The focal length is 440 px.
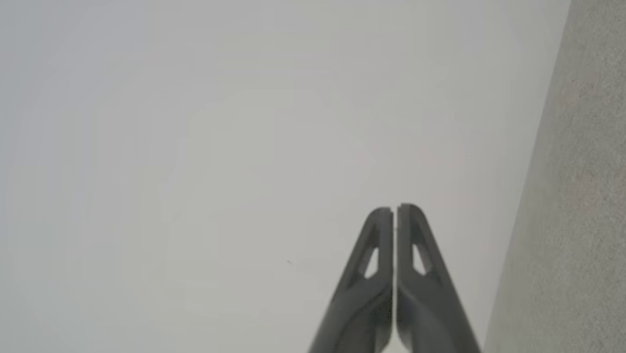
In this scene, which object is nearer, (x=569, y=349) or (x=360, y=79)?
(x=569, y=349)

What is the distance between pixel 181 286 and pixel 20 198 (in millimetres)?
274

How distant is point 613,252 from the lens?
0.238m

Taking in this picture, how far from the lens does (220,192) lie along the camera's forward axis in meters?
0.702

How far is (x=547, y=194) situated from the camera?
1.131 feet

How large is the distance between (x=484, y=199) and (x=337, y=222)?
23.6 centimetres

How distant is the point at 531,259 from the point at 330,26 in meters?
0.364

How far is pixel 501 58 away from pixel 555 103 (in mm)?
246

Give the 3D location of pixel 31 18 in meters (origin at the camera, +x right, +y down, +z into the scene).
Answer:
(-0.345, -0.197, 0.583)

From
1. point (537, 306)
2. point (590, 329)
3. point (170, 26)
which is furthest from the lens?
point (170, 26)

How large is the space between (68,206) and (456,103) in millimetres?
601

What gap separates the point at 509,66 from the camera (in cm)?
55.2

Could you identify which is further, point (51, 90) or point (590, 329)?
point (51, 90)

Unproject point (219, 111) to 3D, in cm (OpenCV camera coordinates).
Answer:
(-12.7, -9.1, 62.9)

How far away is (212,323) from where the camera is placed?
0.858 m

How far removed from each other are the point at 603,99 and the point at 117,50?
56.2cm

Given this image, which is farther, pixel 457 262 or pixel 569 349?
pixel 457 262

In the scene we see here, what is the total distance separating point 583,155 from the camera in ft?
0.910

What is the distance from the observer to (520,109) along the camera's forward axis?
581 mm

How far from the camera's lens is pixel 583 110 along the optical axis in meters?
0.281

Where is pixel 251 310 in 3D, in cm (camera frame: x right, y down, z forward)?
(-10.5, 23.7, 83.5)

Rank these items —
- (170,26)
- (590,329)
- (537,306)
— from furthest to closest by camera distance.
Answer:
(170,26), (537,306), (590,329)

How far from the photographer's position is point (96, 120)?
65.2 cm
